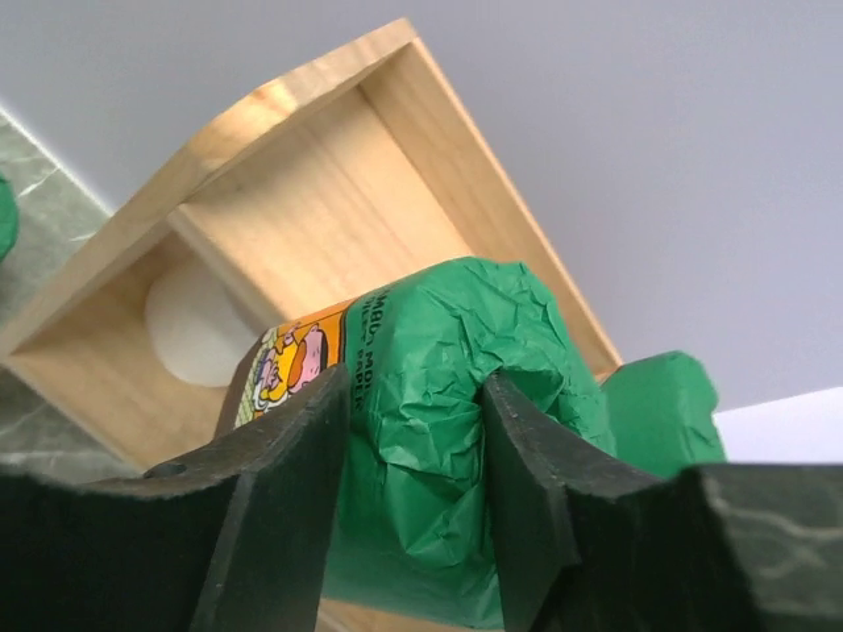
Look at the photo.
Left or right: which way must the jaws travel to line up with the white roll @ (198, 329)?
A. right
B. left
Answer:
B. left
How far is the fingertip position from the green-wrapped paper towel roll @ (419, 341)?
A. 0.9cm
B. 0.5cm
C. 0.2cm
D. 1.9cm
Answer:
D. 1.9cm
